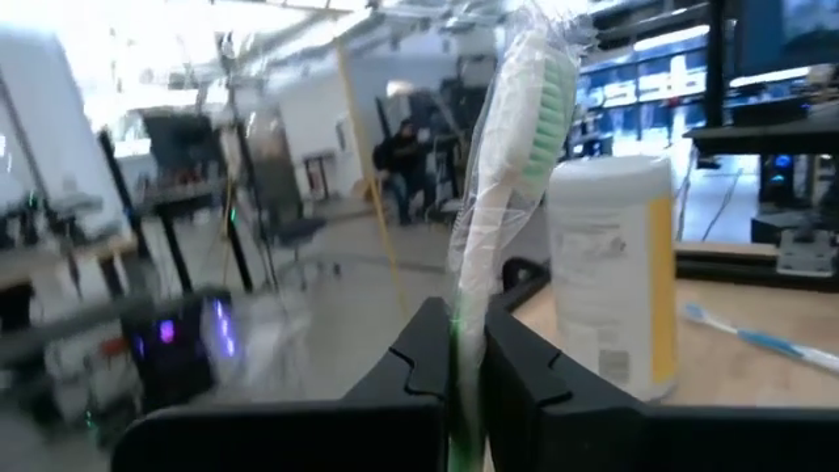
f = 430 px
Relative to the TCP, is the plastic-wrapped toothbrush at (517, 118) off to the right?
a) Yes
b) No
a) Yes
